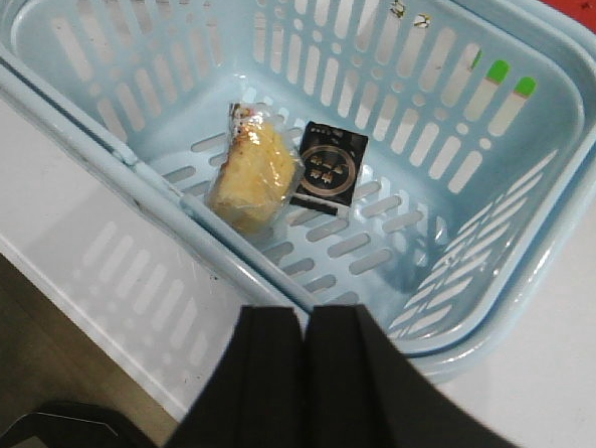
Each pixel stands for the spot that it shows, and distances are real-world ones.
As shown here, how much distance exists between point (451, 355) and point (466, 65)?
20.2 centimetres

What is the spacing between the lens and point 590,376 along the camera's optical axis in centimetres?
37.9

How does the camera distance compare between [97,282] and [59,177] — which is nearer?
[97,282]

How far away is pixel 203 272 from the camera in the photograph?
1.303 ft

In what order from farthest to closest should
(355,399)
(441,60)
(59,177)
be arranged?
(59,177)
(441,60)
(355,399)

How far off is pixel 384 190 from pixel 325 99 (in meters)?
0.095

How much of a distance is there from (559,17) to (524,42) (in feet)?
0.069

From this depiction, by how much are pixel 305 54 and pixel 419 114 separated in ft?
0.358

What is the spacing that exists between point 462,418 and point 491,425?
1.080 feet

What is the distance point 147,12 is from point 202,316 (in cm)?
22.6

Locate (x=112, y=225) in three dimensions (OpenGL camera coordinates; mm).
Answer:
(-153, -1, -409)

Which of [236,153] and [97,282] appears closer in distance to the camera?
[236,153]

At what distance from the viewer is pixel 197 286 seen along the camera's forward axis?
392 millimetres

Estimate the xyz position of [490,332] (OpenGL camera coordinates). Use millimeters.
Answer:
(75, -42, -197)

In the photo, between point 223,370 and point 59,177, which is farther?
point 59,177

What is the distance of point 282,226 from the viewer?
16.13 inches

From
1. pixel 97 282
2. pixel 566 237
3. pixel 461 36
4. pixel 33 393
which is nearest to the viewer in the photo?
pixel 566 237

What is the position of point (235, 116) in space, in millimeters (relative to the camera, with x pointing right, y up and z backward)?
(-44, 75, -345)

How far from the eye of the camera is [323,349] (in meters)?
0.096

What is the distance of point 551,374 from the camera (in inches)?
14.89

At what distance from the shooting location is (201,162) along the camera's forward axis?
0.429 meters

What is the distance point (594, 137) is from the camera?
0.805 ft

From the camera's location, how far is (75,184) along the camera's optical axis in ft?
1.385
